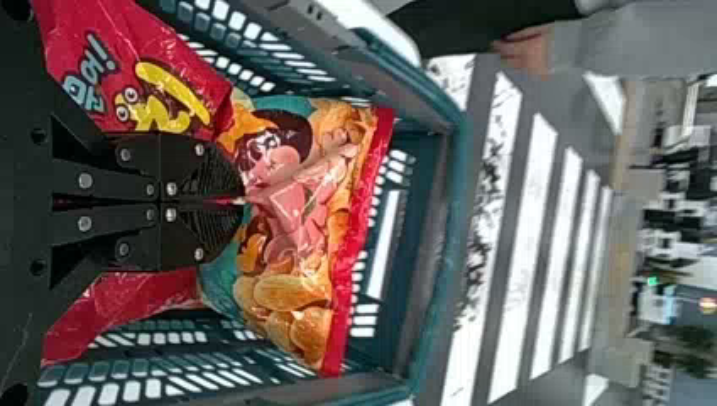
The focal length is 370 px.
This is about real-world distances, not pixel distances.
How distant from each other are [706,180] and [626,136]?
3.823 m

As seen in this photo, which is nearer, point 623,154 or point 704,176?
point 623,154

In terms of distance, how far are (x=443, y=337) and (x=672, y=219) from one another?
24.227ft

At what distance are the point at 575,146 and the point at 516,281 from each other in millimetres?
1732

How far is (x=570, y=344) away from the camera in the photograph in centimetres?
434.8

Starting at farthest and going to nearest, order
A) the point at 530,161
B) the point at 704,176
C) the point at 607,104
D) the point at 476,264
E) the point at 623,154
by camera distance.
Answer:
1. the point at 704,176
2. the point at 623,154
3. the point at 607,104
4. the point at 530,161
5. the point at 476,264

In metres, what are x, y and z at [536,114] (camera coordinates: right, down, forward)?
(1.395, -0.683, 2.858)

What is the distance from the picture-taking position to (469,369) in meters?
2.411

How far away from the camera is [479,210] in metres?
2.300

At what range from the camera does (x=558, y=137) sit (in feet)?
10.804

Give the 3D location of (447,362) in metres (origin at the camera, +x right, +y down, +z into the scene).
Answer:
(0.534, 0.975, 2.201)

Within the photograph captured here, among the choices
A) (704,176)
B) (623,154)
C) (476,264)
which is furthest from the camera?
(704,176)

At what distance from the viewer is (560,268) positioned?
3700mm

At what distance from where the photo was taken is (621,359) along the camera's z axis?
523.5 centimetres

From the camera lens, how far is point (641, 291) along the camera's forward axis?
709.8 cm

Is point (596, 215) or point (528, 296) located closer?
point (528, 296)

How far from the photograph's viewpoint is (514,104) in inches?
99.64

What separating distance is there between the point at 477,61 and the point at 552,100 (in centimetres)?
135.8

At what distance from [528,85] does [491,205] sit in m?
0.989

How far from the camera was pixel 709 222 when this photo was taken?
23.794 ft

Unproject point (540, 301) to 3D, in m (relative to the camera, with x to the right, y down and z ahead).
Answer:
(1.658, 0.921, 3.331)

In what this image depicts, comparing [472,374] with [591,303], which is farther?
[591,303]

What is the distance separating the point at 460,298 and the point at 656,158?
5.440 metres
